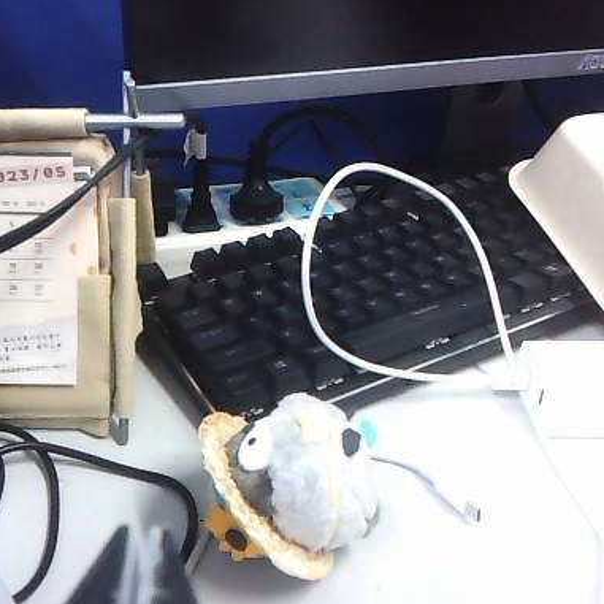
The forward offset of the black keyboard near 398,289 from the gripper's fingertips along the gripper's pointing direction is two hundred eighty-eight millimetres.
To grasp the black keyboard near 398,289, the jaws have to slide right.
